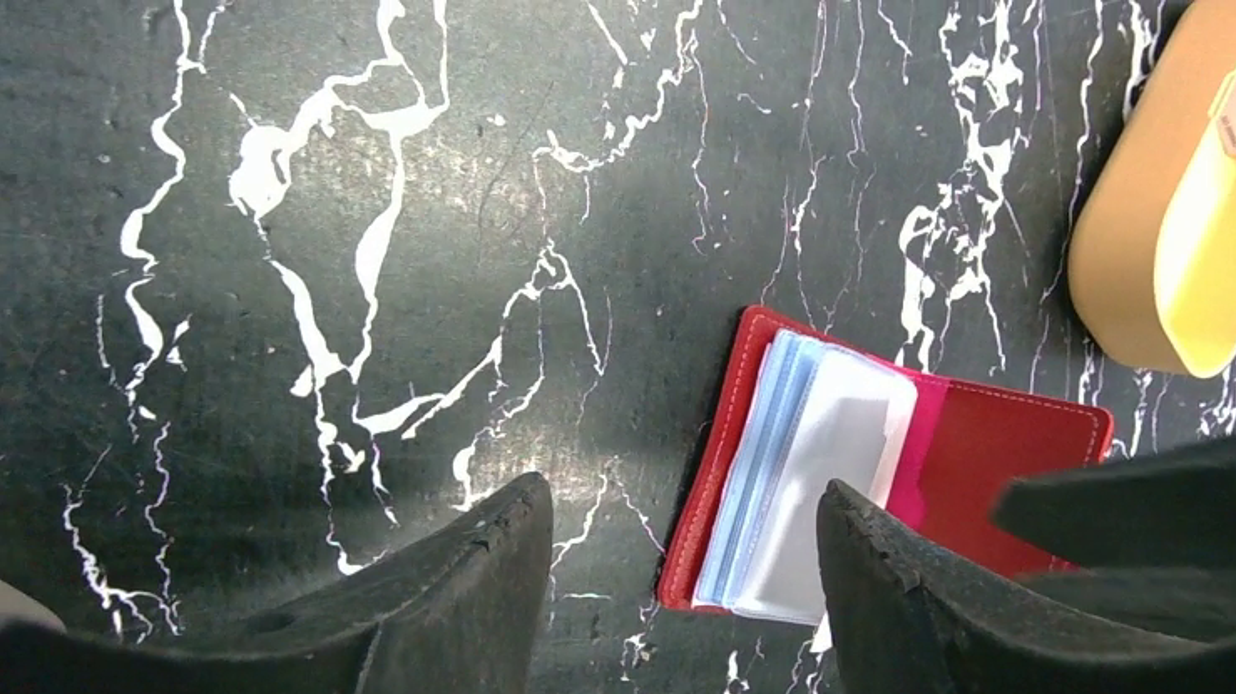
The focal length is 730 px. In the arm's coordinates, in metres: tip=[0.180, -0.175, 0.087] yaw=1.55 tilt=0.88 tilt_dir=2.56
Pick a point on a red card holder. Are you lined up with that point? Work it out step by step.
Red card holder: pixel (994, 435)
Where the gripper would land if lowered straight down: (546, 435)
Gap right in the picture ~ 0.144 m
Gap up in the picture ~ -0.008 m
Picture right, in the arm's axes = (cos(yaw), sin(yaw)) = (cos(1.55), sin(1.55)) = (0.021, 1.000)
Picture up, in the arm's axes = (-sin(yaw), cos(yaw)) = (-1.000, 0.021)
Move = gap right * picture right + gap up * picture up = 0.144 * (0.021, 1.000) + (-0.008) * (-1.000, 0.021) = (0.011, 0.144) m
Target = tip + move = (0.180, -0.175) + (0.011, 0.144) = (0.191, -0.031) m
Length of the move = sqrt(0.011**2 + 0.144**2) = 0.144 m
Lined up (within 0.02 m)? 0.144 >= 0.02, so no
